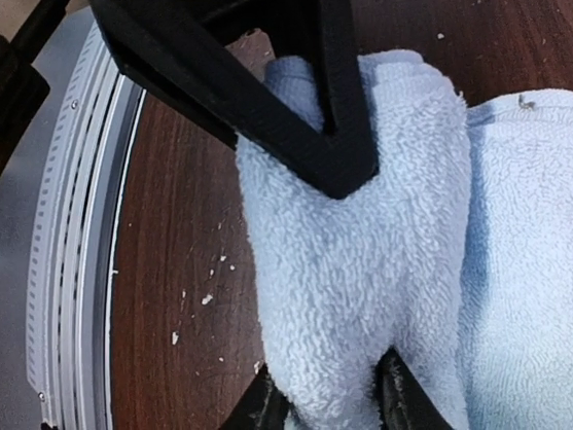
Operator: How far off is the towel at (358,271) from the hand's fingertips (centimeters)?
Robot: 4.0 cm.
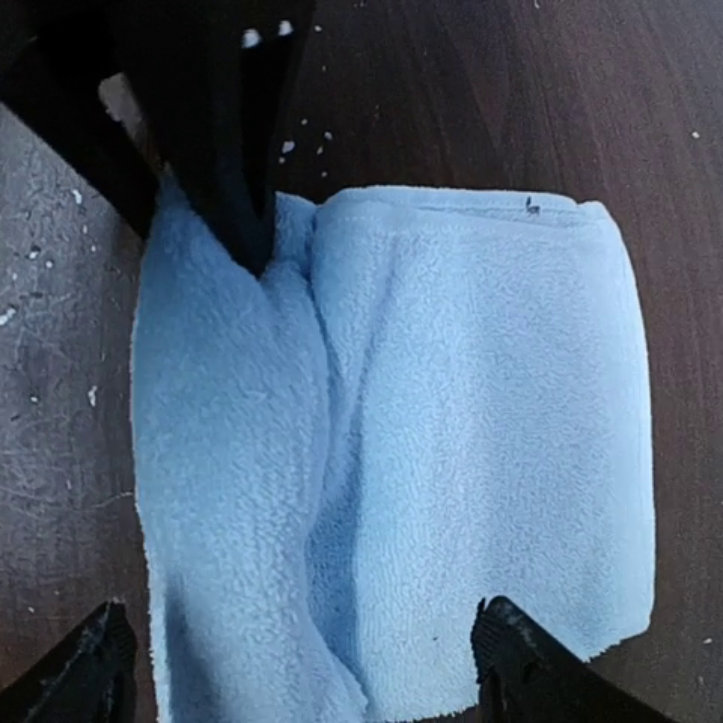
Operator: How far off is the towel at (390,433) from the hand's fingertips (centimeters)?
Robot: 6.8 cm.
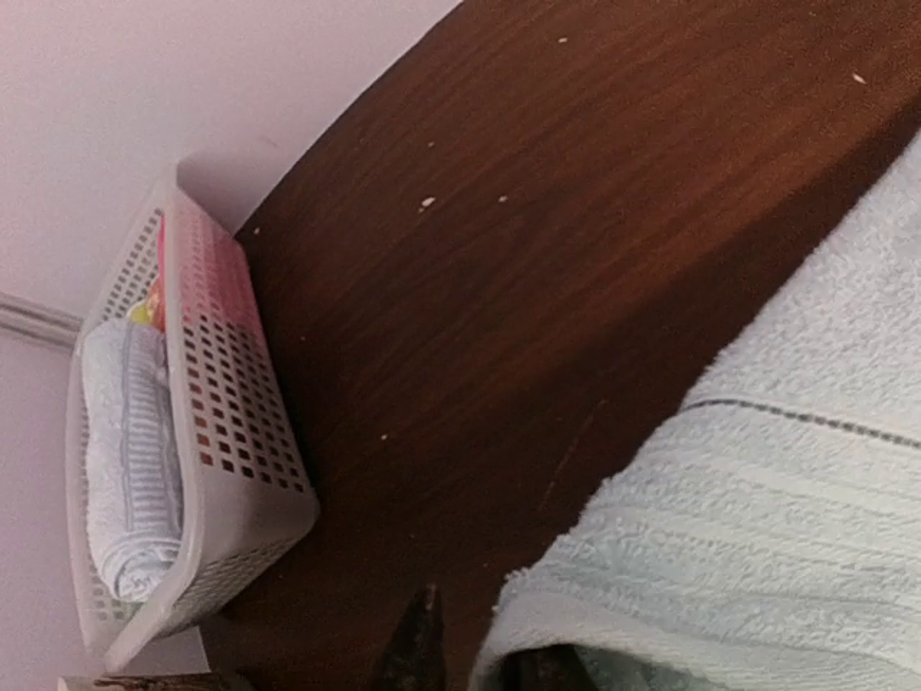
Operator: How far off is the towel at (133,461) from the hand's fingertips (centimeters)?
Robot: 21.5 cm.
